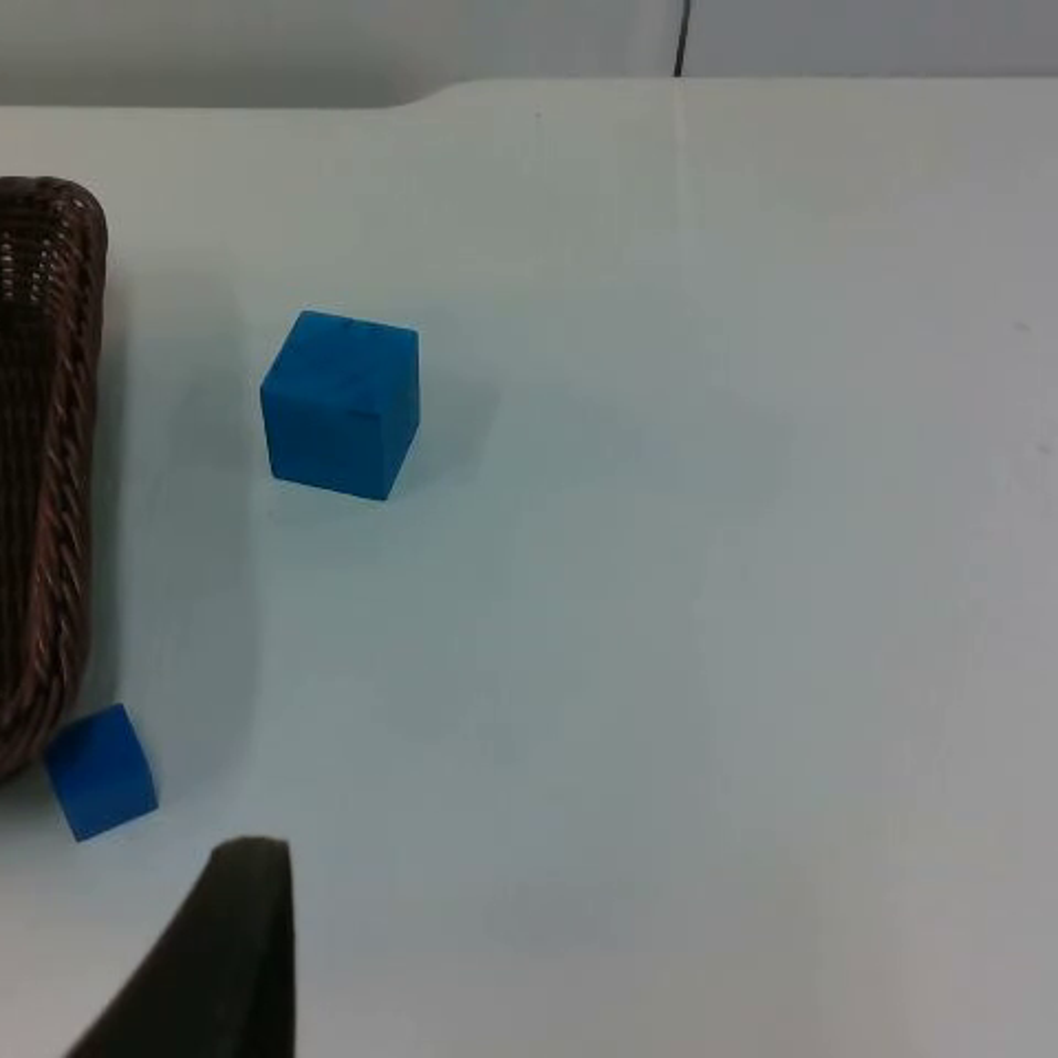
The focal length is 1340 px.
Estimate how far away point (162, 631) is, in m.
0.494
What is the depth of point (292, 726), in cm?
46.3
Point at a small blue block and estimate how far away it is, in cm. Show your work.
Location: (100, 772)
Opposite edges: (77, 719), (121, 823)
Size in the image = sqrt((121 - 77)**2 + (823 - 719)**2) = 113 px
Real size ~ 3.7 cm
Distance = focal length * real size / size in the image = 1340 * 3.7 / 113 = 43.9 cm
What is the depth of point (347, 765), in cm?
45.1
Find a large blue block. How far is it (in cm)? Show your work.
Location: (342, 402)
Opposite edges: (324, 489), (355, 320)
Size in the image = sqrt((355 - 324)**2 + (489 - 320)**2) = 172 px
Real size ~ 6.7 cm
Distance = focal length * real size / size in the image = 1340 * 6.7 / 172 = 52.2 cm
